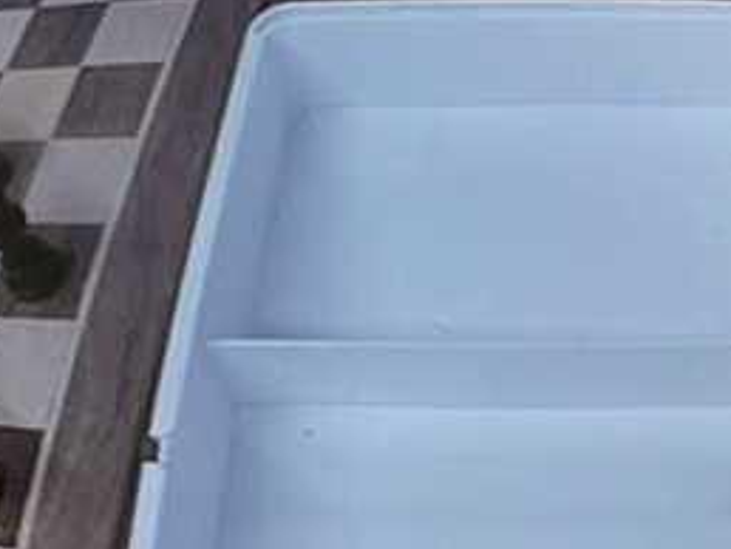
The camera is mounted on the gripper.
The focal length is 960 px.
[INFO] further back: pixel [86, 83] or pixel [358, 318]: pixel [86, 83]
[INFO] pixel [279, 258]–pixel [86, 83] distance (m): 0.088
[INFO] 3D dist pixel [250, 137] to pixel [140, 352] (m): 0.065
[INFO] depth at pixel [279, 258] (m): 0.269
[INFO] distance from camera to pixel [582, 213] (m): 0.260
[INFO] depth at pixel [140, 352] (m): 0.235
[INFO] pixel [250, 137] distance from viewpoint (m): 0.257
